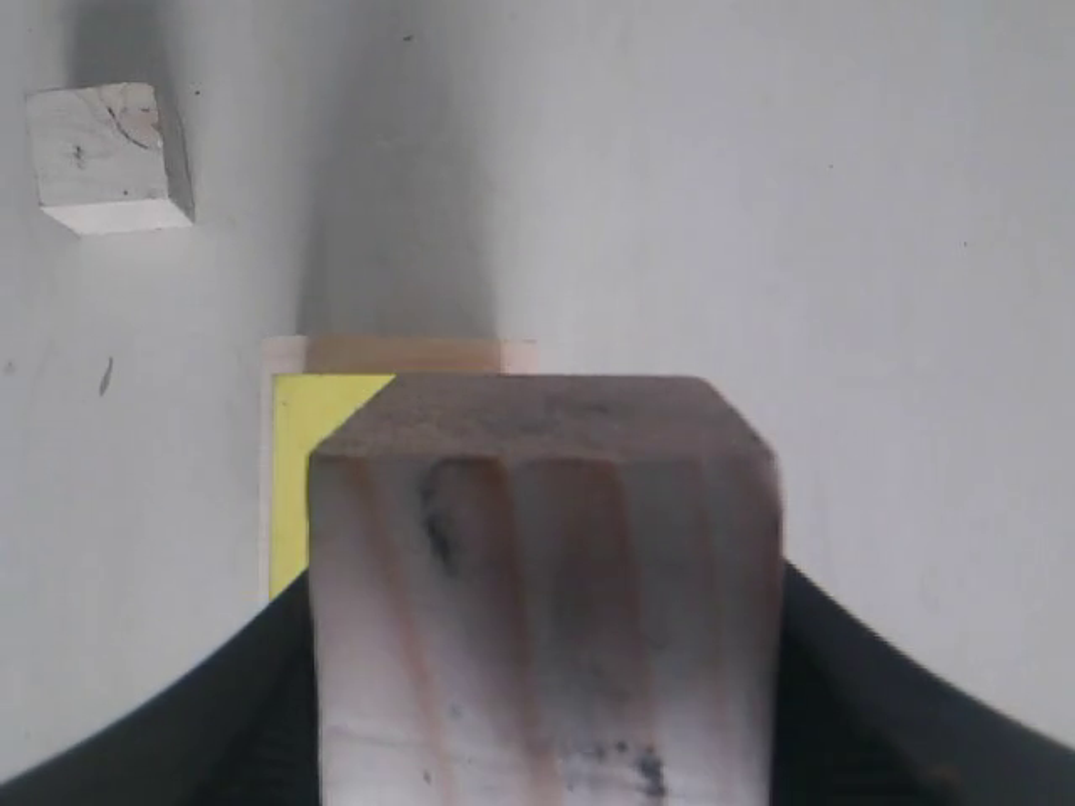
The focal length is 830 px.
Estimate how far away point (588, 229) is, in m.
0.347
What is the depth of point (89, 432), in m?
0.306
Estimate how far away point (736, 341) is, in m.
0.354
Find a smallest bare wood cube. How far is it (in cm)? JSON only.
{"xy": [110, 160], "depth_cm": 27.9}
